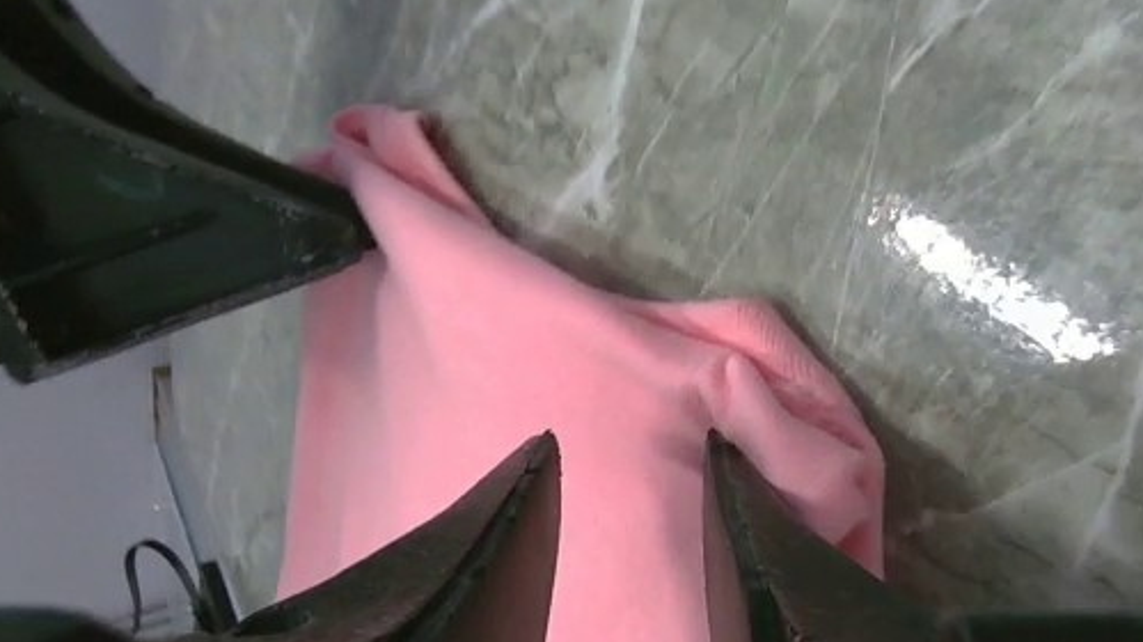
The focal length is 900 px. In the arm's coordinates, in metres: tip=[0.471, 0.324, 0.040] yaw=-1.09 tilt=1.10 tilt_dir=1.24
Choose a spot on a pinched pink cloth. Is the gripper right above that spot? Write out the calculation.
Pinched pink cloth: pixel (452, 347)
Spot straight below the gripper: (724, 436)
Gap right in the image ≈ -0.085 m
Gap up in the image ≈ 0.006 m
Image right, in the arm's axes = (cos(yaw), sin(yaw)) = (cos(-1.09), sin(-1.09)) = (0.462, -0.887)
Image up, in the arm's axes = (-sin(yaw), cos(yaw)) = (0.887, 0.462)
Move = gap right × image right + gap up × image up = -0.085 × (0.462, -0.887) + 0.006 × (0.887, 0.462) = (-0.034, 0.078) m
New position = tip + move = (0.471, 0.324) + (-0.034, 0.078) = (0.437, 0.402) m
Length of the move = √((-0.034)² + 0.078²) = 0.085 m
Lined up (within 0.02 m)? 0.085 ≥ 0.02, so no
